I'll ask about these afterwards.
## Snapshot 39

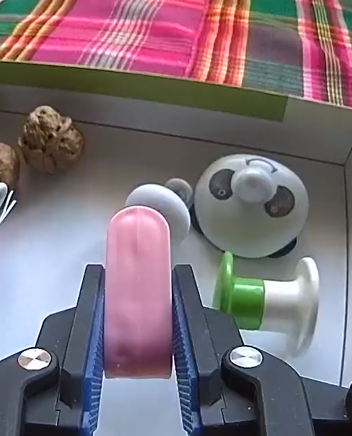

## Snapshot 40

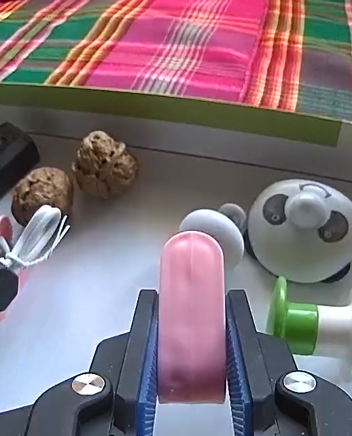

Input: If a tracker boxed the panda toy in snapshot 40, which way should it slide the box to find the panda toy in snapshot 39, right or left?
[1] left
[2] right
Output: 1
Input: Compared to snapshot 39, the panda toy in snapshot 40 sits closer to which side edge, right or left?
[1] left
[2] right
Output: 2
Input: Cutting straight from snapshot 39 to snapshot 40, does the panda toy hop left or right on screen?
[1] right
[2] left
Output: 1
